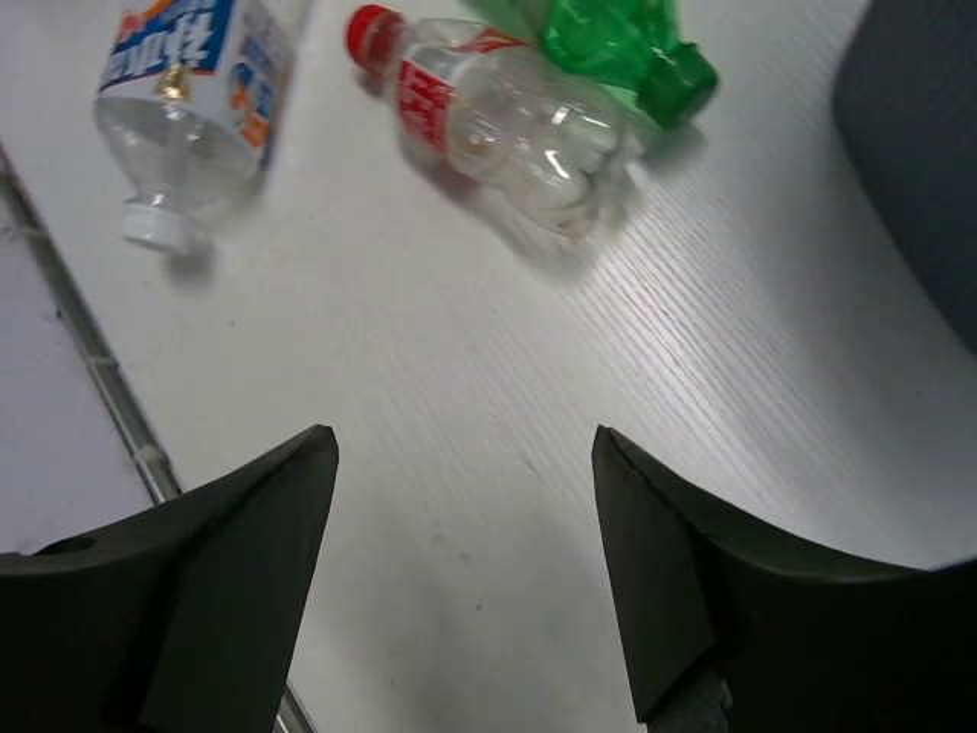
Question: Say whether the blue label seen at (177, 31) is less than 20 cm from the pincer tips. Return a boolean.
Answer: False

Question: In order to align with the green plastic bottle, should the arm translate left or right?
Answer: Right

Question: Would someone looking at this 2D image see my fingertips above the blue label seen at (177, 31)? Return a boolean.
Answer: False

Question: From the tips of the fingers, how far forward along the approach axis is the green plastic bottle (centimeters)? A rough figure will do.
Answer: 18 cm

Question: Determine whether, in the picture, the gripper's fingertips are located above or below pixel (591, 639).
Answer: Above

